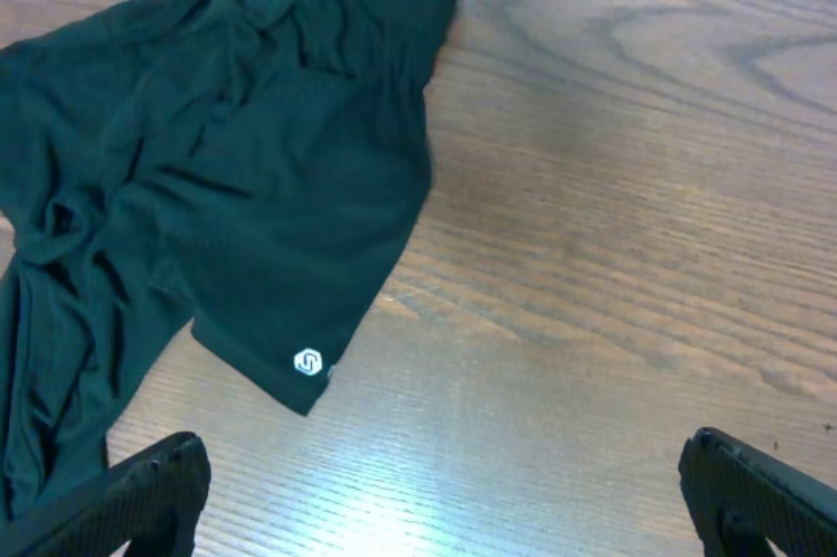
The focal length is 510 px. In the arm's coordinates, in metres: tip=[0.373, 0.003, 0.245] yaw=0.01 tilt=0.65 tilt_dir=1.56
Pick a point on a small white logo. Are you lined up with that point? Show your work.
Small white logo: pixel (309, 357)
Where the gripper would land if lowered straight down: (439, 402)
Gap right in the picture: about -0.088 m
Gap up in the picture: about 0.030 m
Picture right, in the arm's axes = (cos(yaw), sin(yaw)) = (cos(0.01), sin(0.01)) = (1.000, 0.010)
Picture up, in the arm's axes = (-sin(yaw), cos(yaw)) = (-0.010, 1.000)
Move = gap right * picture right + gap up * picture up = -0.088 * (1.000, 0.010) + 0.030 * (-0.010, 1.000) = (-0.088, 0.029) m
New position = tip + move = (0.373, 0.003) + (-0.088, 0.029) = (0.285, 0.032) m
Length of the move = sqrt((-0.088)^2 + 0.029^2) = 0.093 m
Lined up (within 0.02 m)? 0.093 >= 0.02, so no
